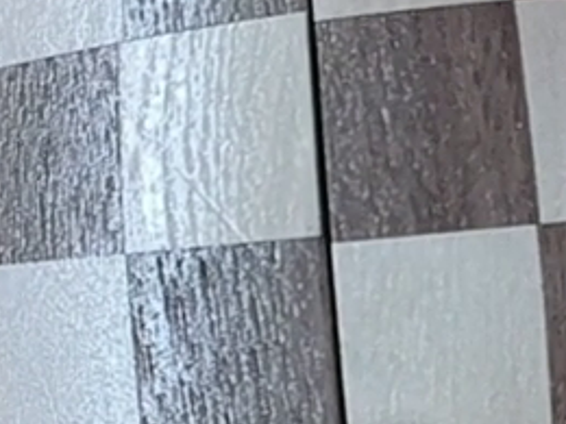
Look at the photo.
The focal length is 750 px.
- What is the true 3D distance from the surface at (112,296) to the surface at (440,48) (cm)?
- About 5.7cm.
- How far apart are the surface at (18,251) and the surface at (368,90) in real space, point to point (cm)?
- About 5.6cm.
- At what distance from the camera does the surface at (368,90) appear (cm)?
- About 9.8cm.
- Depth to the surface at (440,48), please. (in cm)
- About 9.6cm.
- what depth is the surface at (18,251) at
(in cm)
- About 10.8cm.
